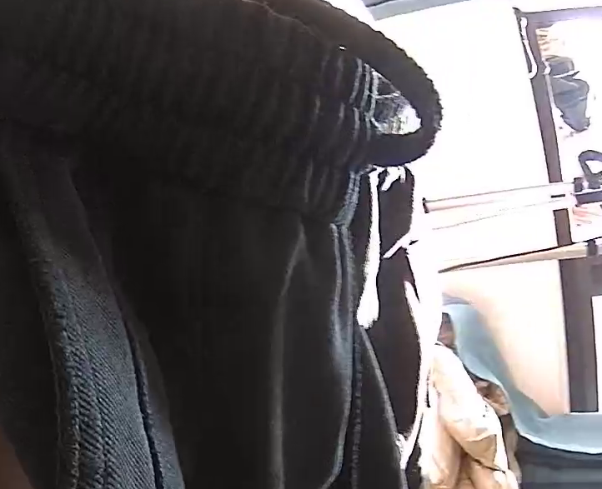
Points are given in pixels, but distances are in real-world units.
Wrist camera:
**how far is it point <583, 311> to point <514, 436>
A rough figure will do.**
0.5 m

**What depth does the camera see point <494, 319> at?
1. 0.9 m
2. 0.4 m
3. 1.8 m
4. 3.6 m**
3.

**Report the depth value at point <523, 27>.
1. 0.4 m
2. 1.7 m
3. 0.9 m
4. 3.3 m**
2.

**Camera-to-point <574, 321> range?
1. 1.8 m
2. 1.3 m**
1.

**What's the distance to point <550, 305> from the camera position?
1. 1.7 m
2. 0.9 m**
1.

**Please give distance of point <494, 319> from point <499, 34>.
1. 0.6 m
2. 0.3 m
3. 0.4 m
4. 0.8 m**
4.

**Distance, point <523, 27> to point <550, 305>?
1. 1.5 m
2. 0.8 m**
2.

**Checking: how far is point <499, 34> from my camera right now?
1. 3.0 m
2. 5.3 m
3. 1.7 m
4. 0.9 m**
3.

